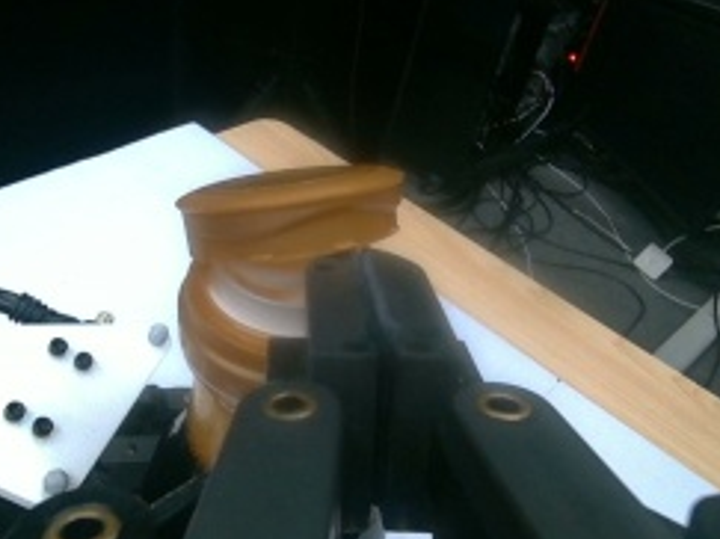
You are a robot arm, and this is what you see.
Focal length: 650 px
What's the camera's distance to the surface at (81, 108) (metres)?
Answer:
Roughly 1.126 metres.
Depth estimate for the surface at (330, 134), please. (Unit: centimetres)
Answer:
Estimated at 156.7 centimetres.
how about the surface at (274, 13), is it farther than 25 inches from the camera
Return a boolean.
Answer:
true
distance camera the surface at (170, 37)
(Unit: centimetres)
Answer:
About 121.5 centimetres from the camera.
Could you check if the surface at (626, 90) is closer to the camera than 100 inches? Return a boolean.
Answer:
true
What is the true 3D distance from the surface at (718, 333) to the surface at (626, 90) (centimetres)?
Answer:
They're about 68.7 centimetres apart.
